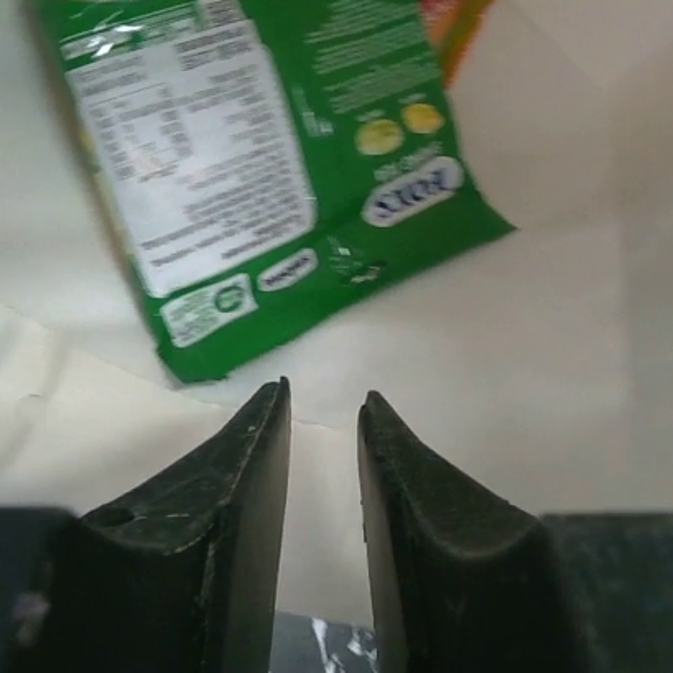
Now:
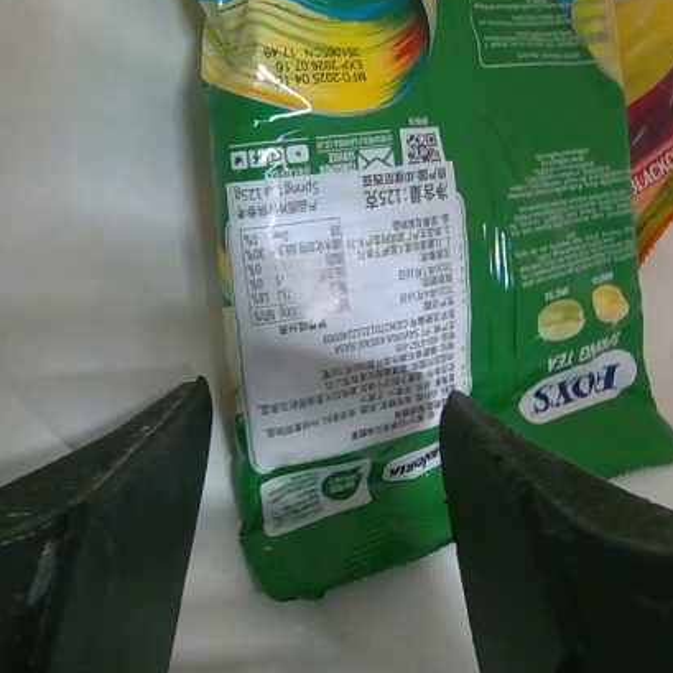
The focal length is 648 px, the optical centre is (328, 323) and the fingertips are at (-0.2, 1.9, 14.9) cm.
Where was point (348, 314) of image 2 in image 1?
[193, 159]
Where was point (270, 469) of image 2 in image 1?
[165, 293]
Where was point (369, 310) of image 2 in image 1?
[209, 152]
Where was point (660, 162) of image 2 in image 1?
out of view
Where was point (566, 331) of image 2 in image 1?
[386, 145]
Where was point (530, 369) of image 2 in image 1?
[361, 181]
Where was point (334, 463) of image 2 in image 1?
[216, 281]
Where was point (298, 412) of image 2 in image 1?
[175, 243]
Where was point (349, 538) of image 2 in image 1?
[243, 337]
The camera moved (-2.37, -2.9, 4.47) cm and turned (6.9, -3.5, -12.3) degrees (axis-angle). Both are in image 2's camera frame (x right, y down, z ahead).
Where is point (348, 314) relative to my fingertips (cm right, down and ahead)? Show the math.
Same point in image 1: (193, 159)
Lens distortion: small
Corrected for the turn = (193, 159) rotated by (-6.9, 3.5, 12.3) degrees = (265, 221)
Parallax in y = 221 - 314 = -93 px
Pixels from centre = 221 - 323 = -102 px
Depth = (focal length · move down - pixels from centre · move ahead) / parallax = (648 · (-2.9) - (-102) · 4.47) / (-93) = (-1879.2 - (-455.94)) / (-93) = -1423.26 / (-93) = 15.3 cm
Right of the camera = (x - centre x) · depth / focal length = (348 - 328) · 15.3 / 648 = 0.5 cm
Down from the camera = (y - centre y) · depth / focal length = (314 - 323) · 15.3 / 648 = -0.2 cm
From the fingertips = (right, down, depth) - fingertips = (0.5, -0.2, 15.3) - (-0.2, 1.9, 14.9) = (0.7, -2.1, 0.4) cm
Between the fingers? no
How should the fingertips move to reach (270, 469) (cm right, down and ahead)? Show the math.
Same point in image 1: (165, 293)
Lens distortion: small
Corrected for the turn = (165, 293) rotated by (-6.9, 3.5, 12.3) degrees = (208, 341)
Parallax in y = 341 - 469 = -128 px
Pixels from centre = 341 - 323 = 18 px
Depth = (focal length · move down - pixels from centre · move ahead) / parallax = (648 · (-2.9) - 18 · 4.47) / (-128) = (-1879.2 - 80.46) / (-128) = -1959.66 / (-128) = 15.3 cm
Right of the camera = (x - centre x) · depth / focal length = (270 - 328) · 15.3 / 648 = -1.4 cm
Down from the camera = (y - centre y) · depth / focal length = (469 - 323) · 15.3 / 648 = 3.4 cm
From the fingertips = (right, down, depth) - fingertips = (-1.4, 3.4, 15.3) - (-0.2, 1.9, 14.9) = (-1.2, 1.5, 0.4) cm
Between the fingers? maybe
